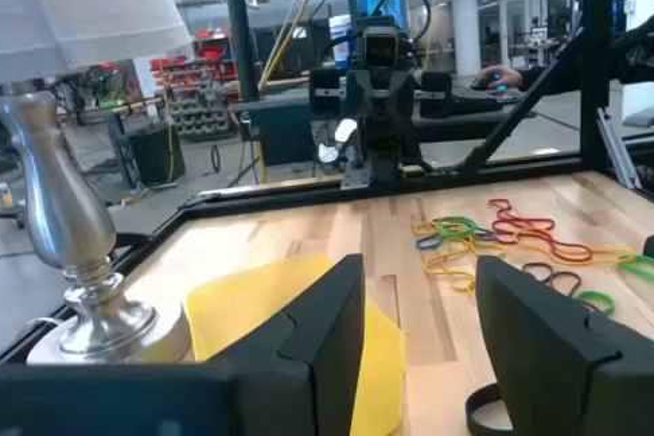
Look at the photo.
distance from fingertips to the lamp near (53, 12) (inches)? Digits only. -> 11.2
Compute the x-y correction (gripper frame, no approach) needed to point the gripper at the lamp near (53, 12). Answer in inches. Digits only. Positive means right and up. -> [-8.2, 2.8]
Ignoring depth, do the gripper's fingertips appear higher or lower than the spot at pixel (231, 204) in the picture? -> lower
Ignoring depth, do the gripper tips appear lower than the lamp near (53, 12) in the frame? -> yes
